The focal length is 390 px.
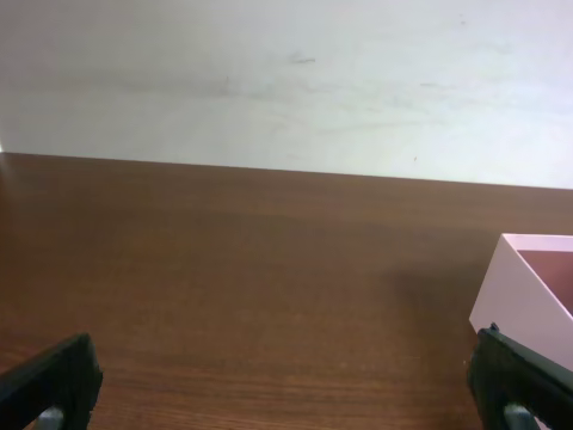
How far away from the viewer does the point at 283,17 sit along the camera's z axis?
528 millimetres

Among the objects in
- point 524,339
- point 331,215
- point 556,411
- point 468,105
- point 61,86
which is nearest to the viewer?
point 556,411

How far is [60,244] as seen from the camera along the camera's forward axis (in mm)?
434

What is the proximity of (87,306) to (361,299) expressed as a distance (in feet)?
0.826

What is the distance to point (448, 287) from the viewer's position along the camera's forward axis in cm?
38.9

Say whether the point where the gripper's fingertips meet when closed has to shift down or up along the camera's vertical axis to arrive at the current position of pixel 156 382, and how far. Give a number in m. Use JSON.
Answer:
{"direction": "down", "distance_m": 0.089}

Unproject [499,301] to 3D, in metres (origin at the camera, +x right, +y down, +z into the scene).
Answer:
(0.166, 0.067, 0.299)

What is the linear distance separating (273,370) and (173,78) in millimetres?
462

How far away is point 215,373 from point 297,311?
0.309 ft

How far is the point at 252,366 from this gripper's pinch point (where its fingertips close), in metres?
0.221

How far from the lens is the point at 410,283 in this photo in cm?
39.3

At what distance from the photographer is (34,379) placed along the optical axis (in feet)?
0.236

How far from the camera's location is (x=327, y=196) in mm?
560

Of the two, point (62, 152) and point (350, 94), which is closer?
point (350, 94)

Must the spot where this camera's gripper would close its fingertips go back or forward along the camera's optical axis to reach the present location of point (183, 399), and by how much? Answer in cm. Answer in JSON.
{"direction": "forward", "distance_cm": 17.7}

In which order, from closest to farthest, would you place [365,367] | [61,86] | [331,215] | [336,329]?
[365,367] < [336,329] < [331,215] < [61,86]

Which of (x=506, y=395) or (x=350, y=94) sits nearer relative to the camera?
(x=506, y=395)

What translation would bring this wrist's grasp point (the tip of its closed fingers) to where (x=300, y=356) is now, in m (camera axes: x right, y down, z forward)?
(0.012, 0.079, 0.213)

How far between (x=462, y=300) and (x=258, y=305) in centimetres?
19.6

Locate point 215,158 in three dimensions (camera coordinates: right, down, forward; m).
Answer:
(-0.117, -0.093, 0.640)

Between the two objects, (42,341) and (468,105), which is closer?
(42,341)

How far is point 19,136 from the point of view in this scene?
0.656m

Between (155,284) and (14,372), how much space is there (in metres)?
0.319

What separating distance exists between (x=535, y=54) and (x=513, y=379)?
0.583 meters

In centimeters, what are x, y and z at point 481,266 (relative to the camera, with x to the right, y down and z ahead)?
(21.2, 5.6, 41.8)

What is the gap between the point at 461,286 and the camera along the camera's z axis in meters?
0.391

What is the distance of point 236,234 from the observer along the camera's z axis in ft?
1.518
